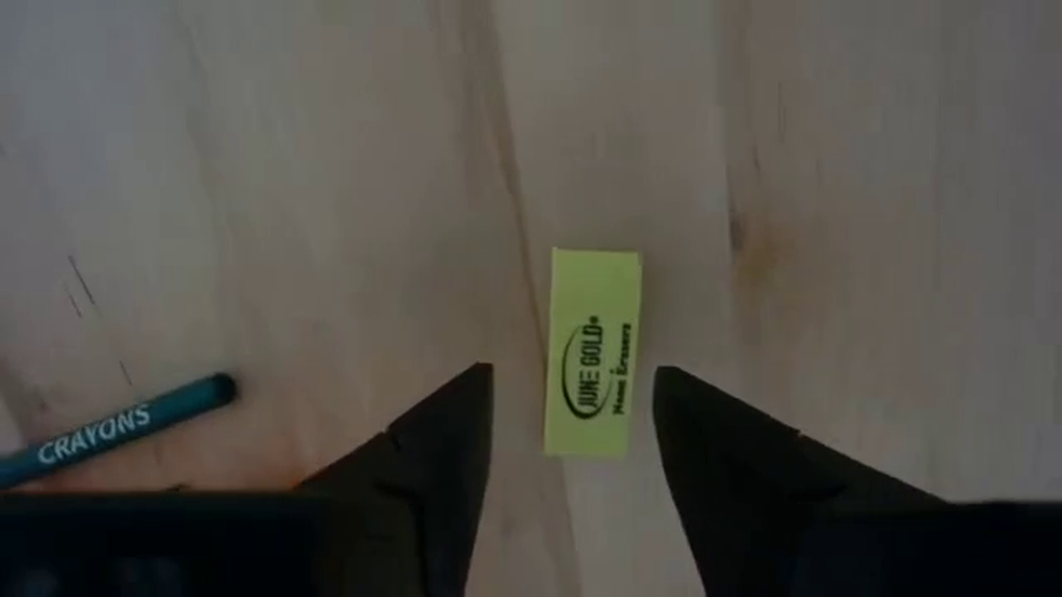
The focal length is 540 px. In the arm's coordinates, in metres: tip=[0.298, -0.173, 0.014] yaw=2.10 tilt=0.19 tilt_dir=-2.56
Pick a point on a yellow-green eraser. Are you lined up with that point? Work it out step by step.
Yellow-green eraser: pixel (593, 352)
Going straight down, the gripper lands at: (577, 368)
Error right in the picture: about 0.003 m
Error up in the picture: about 0.004 m
Picture right, in the arm's axes = (cos(yaw), sin(yaw)) = (cos(2.10), sin(2.10)) = (-0.505, 0.863)
Picture up, in the arm's axes = (-sin(yaw), cos(yaw)) = (-0.863, -0.505)
Move = error right * picture right + error up * picture up = 0.003 * (-0.505, 0.863) + 0.004 * (-0.863, -0.505) = (-0.005, 0.001) m
Target = tip + move = (0.298, -0.173) + (-0.005, 0.001) = (0.293, -0.172) m
Distance to move = sqrt((-0.005)^2 + 0.001^2) = 0.005 m
Lined up (within 0.02 m)? 0.005 < 0.02, so yes
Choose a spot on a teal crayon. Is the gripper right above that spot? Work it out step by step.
Teal crayon: pixel (115, 433)
Going straight down, the gripper lands at: (577, 368)
Error right in the picture: about -0.114 m
Error up in the picture: about -0.017 m
Picture right, in the arm's axes = (cos(yaw), sin(yaw)) = (cos(2.10), sin(2.10)) = (-0.505, 0.863)
Picture up, in the arm's axes = (-sin(yaw), cos(yaw)) = (-0.863, -0.505)
Move = error right * picture right + error up * picture up = -0.114 * (-0.505, 0.863) + (-0.017) * (-0.863, -0.505) = (0.072, -0.090) m
Target = tip + move = (0.298, -0.173) + (0.072, -0.090) = (0.370, -0.263) m
Distance to move = sqrt(0.072^2 + (-0.090)^2) = 0.115 m
Lined up (within 0.02 m)? 0.115 >= 0.02, so no
